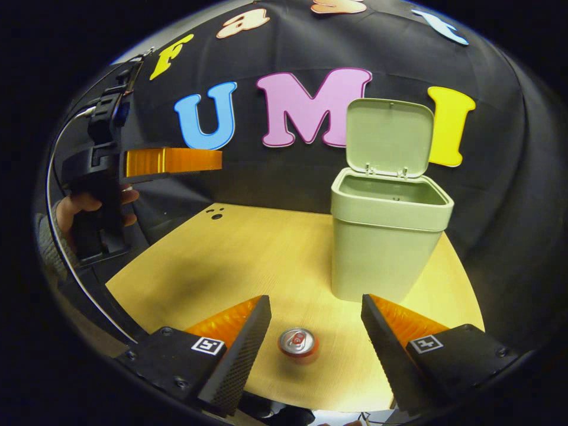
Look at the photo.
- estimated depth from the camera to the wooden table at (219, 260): 53.8 cm
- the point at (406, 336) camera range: 6.6 cm
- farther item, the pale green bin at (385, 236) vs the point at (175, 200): the point at (175, 200)
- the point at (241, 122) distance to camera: 59.7 cm
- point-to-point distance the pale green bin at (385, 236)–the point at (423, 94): 48.5 cm
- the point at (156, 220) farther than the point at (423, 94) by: 59.9 cm
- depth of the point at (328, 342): 26.1 cm
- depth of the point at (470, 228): 48.1 cm
